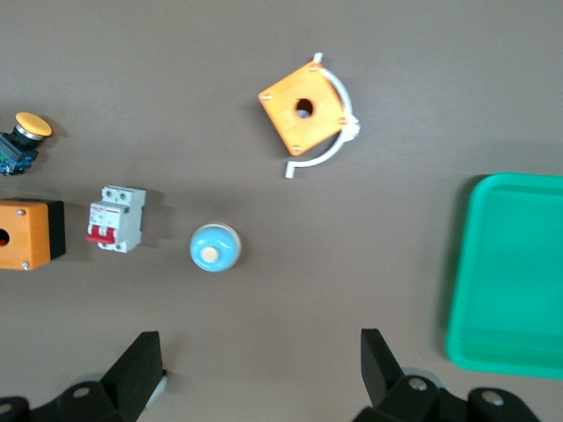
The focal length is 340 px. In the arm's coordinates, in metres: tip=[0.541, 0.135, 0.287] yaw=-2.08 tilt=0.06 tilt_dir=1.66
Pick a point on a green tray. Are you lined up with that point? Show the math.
Green tray: at (505, 330)
Where the gripper would land: (284, 224)
Gap right in the picture ≈ 0.303 m
Gap up in the picture ≈ -0.151 m
Picture right, in the arm's axes = (cos(yaw), sin(yaw)) = (cos(-2.08), sin(-2.08)) = (-0.487, -0.873)
Picture up, in the arm's axes = (-sin(yaw), cos(yaw)) = (0.873, -0.487)
Move = gap right · picture right + gap up · picture up = 0.303 · (-0.487, -0.873) + (-0.151) · (0.873, -0.487) = (-0.279, -0.191) m
Target = tip + move = (0.541, 0.135) + (-0.279, -0.191) = (0.262, -0.056) m
Length of the move = √((-0.279)² + (-0.191)²) = 0.338 m
Lined up (within 0.02 m)? 0.338 ≥ 0.02, so no
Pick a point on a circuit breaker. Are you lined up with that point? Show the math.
Circuit breaker: at (116, 215)
Where the gripper would land: (284, 224)
Gap right in the picture ≈ -0.190 m
Gap up in the picture ≈ 0.023 m
Picture right, in the arm's axes = (cos(yaw), sin(yaw)) = (cos(-2.08), sin(-2.08)) = (-0.487, -0.873)
Picture up, in the arm's axes = (-sin(yaw), cos(yaw)) = (0.873, -0.487)
Move = gap right · picture right + gap up · picture up = -0.190 · (-0.487, -0.873) + 0.023 · (0.873, -0.487) = (0.113, 0.155) m
Target = tip + move = (0.541, 0.135) + (0.113, 0.155) = (0.654, 0.290) m
Length of the move = √(0.113² + 0.155²) = 0.192 m
Lined up (within 0.02 m)? 0.192 ≥ 0.02, so no
